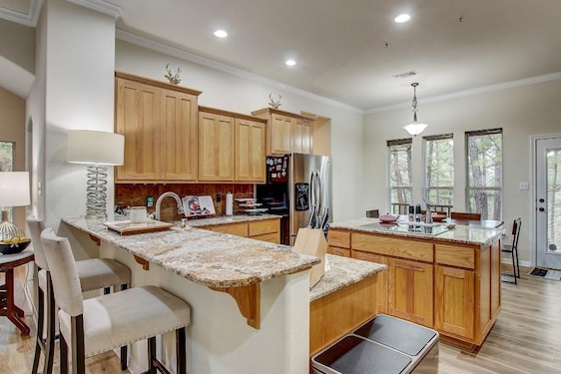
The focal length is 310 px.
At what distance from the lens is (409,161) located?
603 centimetres

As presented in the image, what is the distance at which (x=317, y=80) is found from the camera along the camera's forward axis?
15.8ft

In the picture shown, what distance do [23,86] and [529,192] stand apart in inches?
277

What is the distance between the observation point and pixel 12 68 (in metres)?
3.27

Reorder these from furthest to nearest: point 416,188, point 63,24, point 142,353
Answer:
point 416,188, point 63,24, point 142,353

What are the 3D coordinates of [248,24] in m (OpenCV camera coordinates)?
(-0.32, -1.63, 3.16)

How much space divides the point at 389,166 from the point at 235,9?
4496mm

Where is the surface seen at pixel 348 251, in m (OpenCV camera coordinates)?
(0.69, 0.65, 3.13)

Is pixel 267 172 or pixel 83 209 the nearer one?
pixel 83 209

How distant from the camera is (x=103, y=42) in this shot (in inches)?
113

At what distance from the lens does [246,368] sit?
4.04 ft

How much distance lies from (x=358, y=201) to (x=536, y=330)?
4.06m

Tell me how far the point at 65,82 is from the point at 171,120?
37.5 inches

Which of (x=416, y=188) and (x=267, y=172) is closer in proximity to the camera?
(x=267, y=172)

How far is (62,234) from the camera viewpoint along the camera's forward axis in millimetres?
2704

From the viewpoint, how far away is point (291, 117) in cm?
463

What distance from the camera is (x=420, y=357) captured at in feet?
3.88

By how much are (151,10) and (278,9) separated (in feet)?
3.83

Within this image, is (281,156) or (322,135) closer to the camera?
(281,156)

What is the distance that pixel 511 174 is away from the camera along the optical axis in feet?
15.9

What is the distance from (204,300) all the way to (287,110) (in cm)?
410

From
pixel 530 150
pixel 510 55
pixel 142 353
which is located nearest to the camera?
pixel 142 353

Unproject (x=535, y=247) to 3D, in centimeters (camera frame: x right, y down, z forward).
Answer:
(392, 93, 463)
